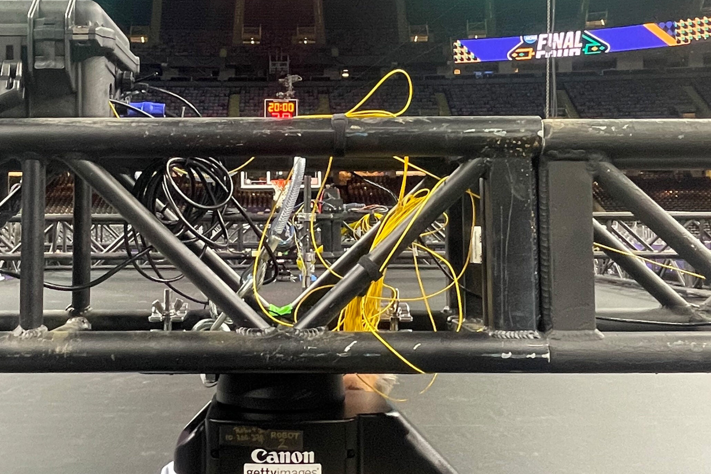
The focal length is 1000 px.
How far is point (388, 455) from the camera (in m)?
1.742
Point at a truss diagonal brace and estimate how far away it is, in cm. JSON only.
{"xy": [165, 242], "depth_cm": 166.8}
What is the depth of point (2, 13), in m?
1.637
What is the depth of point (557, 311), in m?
1.635
